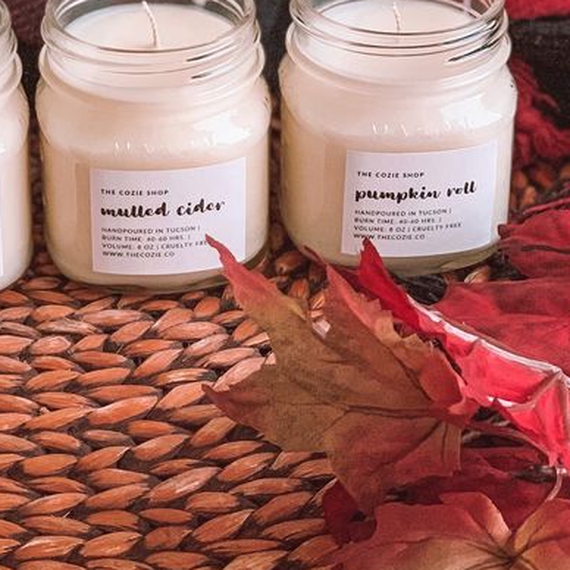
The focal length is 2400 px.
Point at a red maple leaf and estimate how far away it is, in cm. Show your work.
Position in the image: (347, 388)
Endpoints: (215, 247), (456, 464)
Size in pixels = √((456 − 215)² + (464 − 247)²) = 324 px
True size ≈ 8.5 cm
Distance from the camera = focal length × true size / size in pixels = 2400 × 8.5 / 324 = 63.0 cm
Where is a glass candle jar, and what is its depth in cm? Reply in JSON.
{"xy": [152, 125], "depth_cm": 70.6}
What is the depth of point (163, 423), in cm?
69.5
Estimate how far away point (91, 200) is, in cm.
71.5
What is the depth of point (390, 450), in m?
0.62
